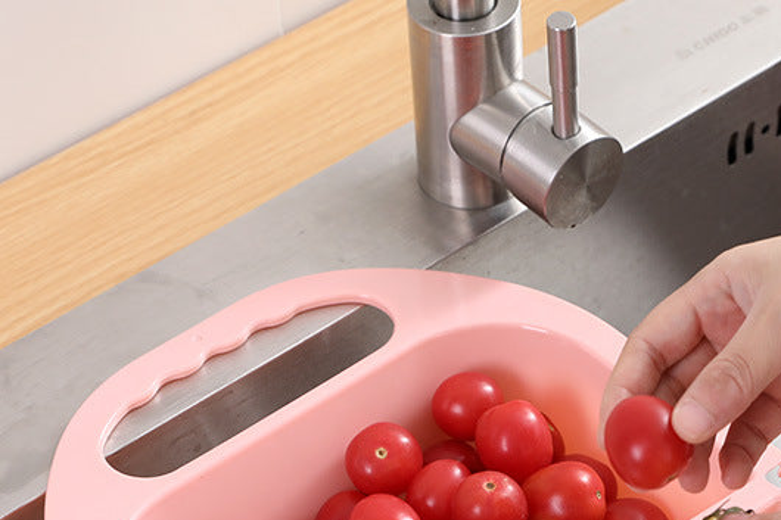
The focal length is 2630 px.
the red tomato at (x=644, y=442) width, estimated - 3.2 cm
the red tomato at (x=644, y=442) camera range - 90.0 cm
